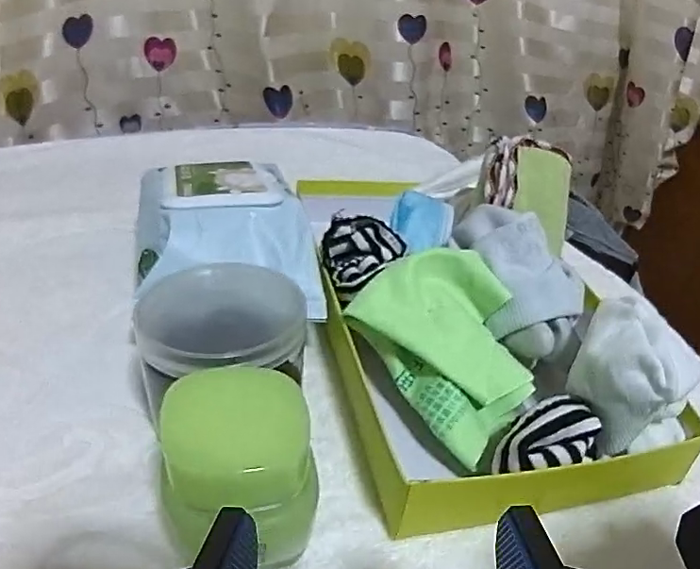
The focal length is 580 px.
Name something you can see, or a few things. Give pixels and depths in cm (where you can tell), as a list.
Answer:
- white sock [635,360]: 21.8 cm
- clear-lidded jar [220,323]
- wipes pack [225,224]: 28.0 cm
- green sock [441,318]: 26.1 cm
- yellow-green box [550,489]: 20.7 cm
- green-lidded jar [239,460]: 16.1 cm

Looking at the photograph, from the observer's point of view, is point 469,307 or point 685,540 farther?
point 469,307

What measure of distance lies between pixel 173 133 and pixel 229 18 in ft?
0.804

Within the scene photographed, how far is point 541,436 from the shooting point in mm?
206

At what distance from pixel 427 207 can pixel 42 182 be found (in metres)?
0.355

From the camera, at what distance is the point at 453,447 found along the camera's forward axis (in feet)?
0.742

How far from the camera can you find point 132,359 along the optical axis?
0.927 ft

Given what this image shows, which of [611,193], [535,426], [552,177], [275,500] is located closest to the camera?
[275,500]

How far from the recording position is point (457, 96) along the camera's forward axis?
0.940 meters

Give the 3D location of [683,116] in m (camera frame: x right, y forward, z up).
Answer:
(0.606, 0.921, 0.332)

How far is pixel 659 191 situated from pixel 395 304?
1.035 metres

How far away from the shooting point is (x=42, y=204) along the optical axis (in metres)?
0.437

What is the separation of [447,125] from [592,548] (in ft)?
2.792

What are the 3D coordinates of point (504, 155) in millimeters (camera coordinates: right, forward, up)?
(91, 334, 79)

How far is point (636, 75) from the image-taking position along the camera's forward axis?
3.041 ft

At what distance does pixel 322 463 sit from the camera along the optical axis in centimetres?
23.5

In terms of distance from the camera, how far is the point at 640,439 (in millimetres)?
230

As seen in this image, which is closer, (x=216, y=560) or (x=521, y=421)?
(x=216, y=560)
